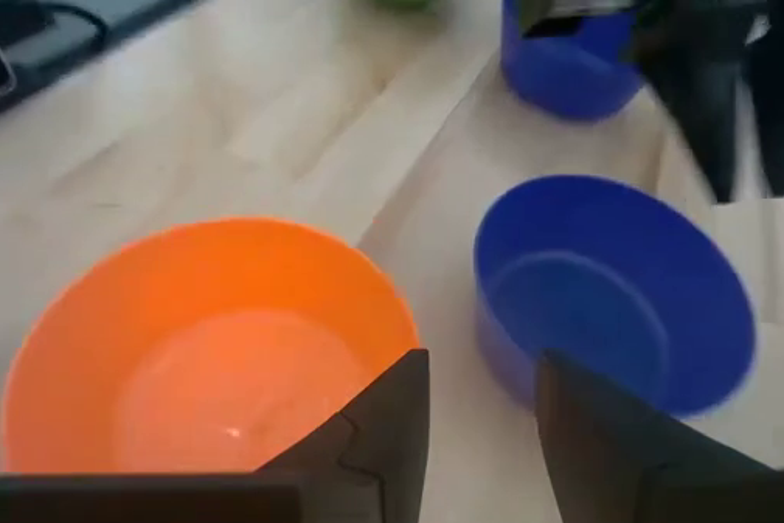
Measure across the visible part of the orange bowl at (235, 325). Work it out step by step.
Real size ≈ 11.6 cm
Edge pixels: (24, 347), (418, 342)
Apparent size = √((418 − 24)² + (347 − 342)²) = 394 px
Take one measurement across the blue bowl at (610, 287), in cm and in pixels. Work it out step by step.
Real size ≈ 11.4 cm
Edge pixels: (478, 285), (749, 303)
Apparent size = √((749 − 478)² + (303 − 285)²) = 272 px
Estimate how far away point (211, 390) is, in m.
0.187
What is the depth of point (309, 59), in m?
0.327
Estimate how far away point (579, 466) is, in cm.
8.2
